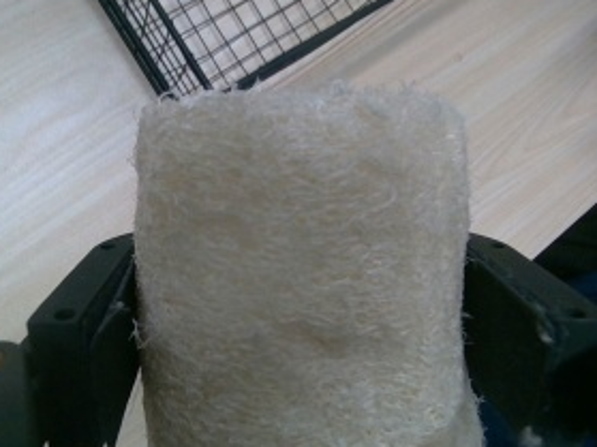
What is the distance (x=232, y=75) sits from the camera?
0.837 ft

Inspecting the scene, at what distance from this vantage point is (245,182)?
0.217ft

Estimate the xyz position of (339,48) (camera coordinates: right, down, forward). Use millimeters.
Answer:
(23, -104, 281)

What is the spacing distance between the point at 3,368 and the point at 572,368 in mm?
82

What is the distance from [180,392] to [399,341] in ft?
0.115

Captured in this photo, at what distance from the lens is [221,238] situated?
68mm

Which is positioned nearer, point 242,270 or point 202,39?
point 242,270

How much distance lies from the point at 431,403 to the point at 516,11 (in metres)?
0.336

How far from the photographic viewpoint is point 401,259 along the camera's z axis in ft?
0.230

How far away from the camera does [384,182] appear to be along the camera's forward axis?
6.8 centimetres

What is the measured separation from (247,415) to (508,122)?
1.048 ft

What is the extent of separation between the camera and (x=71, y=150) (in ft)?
0.735

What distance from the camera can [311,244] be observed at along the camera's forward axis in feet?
0.221

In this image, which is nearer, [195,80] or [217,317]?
[217,317]

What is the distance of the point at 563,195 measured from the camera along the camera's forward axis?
35.8 centimetres

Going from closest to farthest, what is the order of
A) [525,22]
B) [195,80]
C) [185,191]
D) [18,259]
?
[185,191] → [18,259] → [195,80] → [525,22]

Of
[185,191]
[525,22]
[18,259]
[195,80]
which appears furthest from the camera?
[525,22]

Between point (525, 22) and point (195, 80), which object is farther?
point (525, 22)

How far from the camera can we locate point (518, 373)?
3.07 inches

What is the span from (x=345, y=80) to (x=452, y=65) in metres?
0.079

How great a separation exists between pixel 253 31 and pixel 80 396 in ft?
0.772

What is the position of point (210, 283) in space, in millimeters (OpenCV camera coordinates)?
(-13, 9, 69)

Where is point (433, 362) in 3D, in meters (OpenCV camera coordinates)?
(0.020, 0.021, 0.073)
